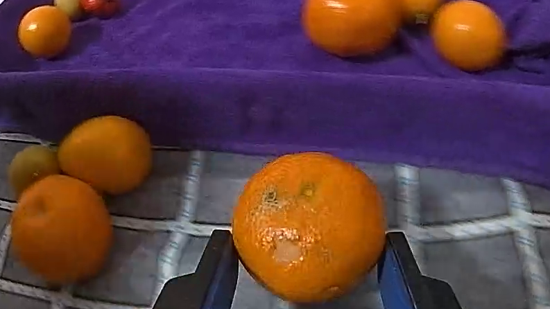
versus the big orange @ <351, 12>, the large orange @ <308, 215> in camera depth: closer
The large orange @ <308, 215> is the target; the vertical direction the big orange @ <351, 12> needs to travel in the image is down.
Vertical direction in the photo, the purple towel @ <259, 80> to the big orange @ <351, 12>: up.
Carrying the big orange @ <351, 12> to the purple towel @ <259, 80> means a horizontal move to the left in the frame.
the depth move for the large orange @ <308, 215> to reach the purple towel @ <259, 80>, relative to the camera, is farther
